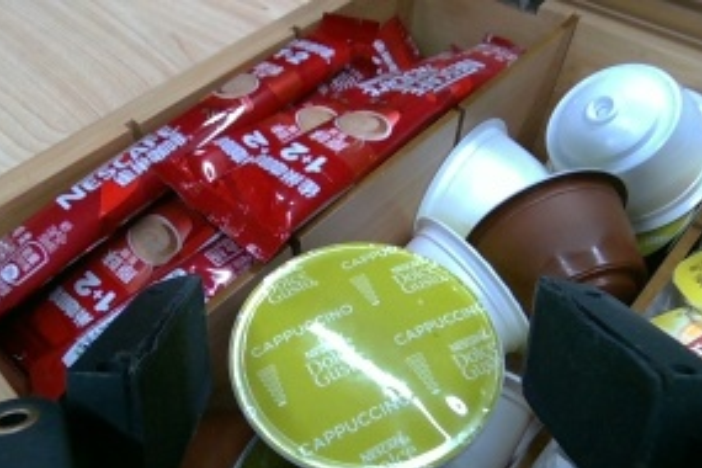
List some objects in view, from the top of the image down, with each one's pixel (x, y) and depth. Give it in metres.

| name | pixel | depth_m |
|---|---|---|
| red coffee stick packet | [390, 50] | 0.211 |
| red coffee stick packet | [277, 188] | 0.129 |
| red coffee stick packet | [220, 262] | 0.130 |

